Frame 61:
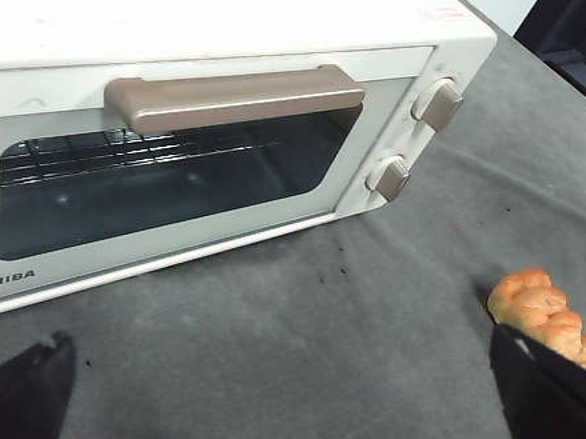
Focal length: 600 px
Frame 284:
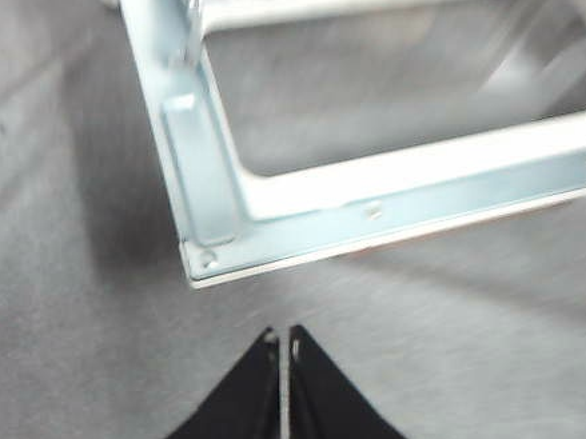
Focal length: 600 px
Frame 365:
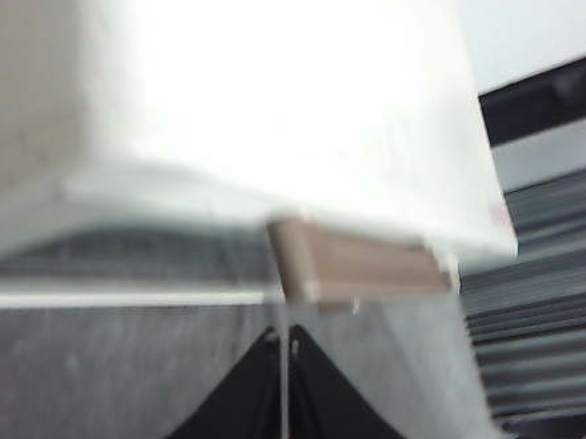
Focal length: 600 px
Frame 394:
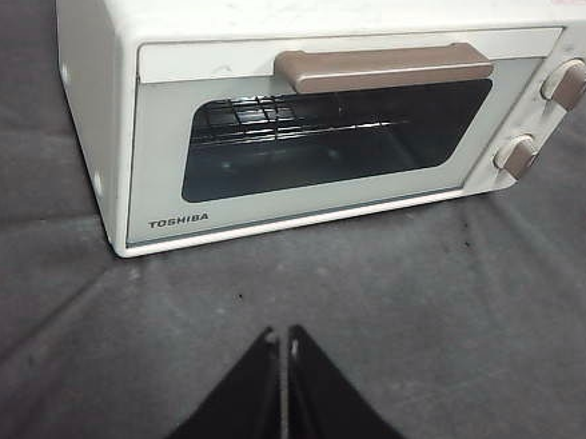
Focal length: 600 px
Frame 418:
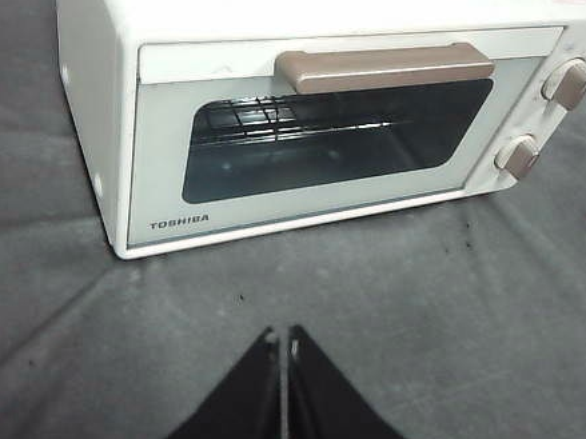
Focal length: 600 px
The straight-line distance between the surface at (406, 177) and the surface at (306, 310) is 0.13 meters.
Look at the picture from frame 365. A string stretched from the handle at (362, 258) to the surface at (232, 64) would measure 0.09 meters.
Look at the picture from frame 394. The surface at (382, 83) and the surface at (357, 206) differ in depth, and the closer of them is the surface at (382, 83).
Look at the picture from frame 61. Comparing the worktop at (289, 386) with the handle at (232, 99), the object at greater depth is the worktop.
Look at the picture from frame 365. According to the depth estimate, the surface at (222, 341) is 0.44 meters from the camera.
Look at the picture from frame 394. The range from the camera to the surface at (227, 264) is 0.46 meters.
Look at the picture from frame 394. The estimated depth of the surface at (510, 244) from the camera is 0.54 meters.
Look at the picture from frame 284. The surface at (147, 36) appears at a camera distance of 0.28 meters.
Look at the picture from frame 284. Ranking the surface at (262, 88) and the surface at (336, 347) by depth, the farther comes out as the surface at (262, 88).
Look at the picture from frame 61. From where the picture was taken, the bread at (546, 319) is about 0.48 meters away.
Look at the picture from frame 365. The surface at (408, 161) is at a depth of 0.25 meters.
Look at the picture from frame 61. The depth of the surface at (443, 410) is 0.44 meters.
